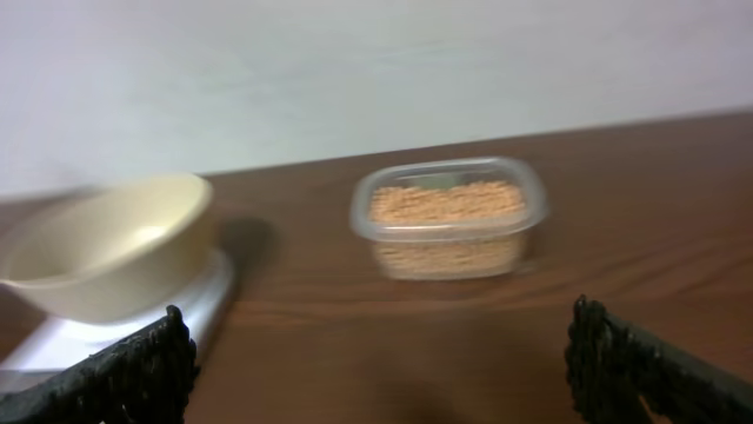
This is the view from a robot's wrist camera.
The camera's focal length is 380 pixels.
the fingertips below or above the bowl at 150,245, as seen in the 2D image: Below
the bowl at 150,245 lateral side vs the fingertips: Left
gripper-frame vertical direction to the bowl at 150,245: Down
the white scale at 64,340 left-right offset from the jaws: Left by 273 mm
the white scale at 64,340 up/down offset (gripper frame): Down by 172 mm
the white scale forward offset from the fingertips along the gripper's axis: 181 mm
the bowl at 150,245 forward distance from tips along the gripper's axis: 171 mm
